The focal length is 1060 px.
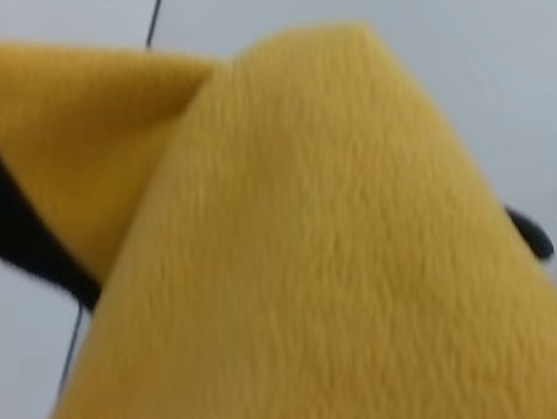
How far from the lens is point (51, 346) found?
82.4 centimetres

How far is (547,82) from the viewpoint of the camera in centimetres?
87.3

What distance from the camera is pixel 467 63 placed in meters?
0.886

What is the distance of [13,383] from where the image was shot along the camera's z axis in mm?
776

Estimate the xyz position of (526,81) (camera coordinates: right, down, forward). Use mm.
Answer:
(203, -105, 876)

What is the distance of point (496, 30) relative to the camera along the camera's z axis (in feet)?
2.920

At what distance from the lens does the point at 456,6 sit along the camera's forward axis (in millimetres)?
900

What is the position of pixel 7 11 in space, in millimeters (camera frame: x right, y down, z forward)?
(-178, -130, 711)

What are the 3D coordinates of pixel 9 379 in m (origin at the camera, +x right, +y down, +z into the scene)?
(-0.195, 0.124, 0.770)

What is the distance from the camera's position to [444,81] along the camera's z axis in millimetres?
885

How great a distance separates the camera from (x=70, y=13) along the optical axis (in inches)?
31.00

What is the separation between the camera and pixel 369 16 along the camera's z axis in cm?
90.8
